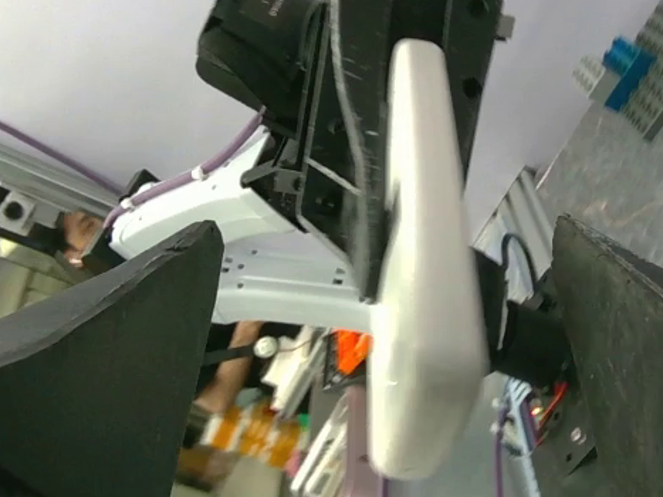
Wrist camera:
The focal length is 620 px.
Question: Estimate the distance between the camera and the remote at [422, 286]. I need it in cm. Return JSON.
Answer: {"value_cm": 13.4}

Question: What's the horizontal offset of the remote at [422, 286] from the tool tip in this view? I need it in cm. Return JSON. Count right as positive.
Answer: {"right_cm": 0.8}

